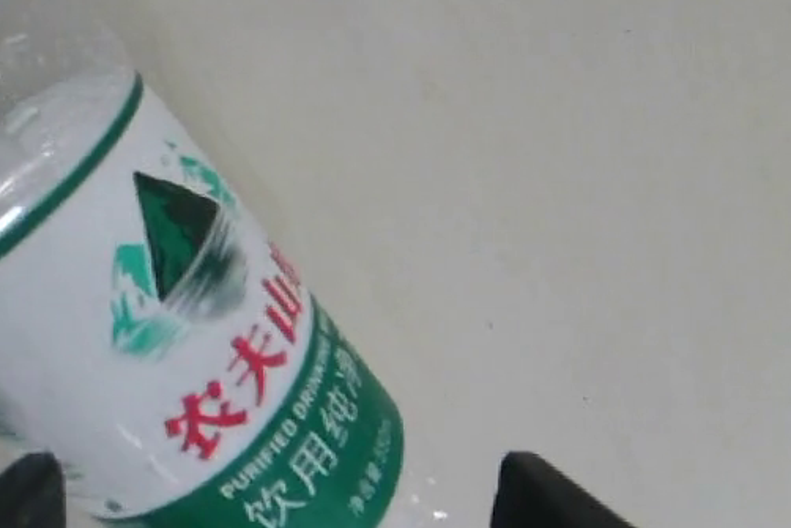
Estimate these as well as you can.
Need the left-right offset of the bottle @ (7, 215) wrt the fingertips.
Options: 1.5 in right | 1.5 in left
1.5 in left
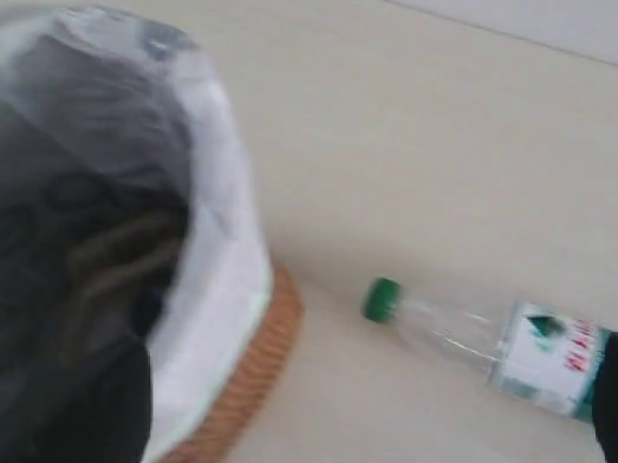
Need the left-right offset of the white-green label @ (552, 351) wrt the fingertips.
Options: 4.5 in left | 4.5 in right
4.5 in right
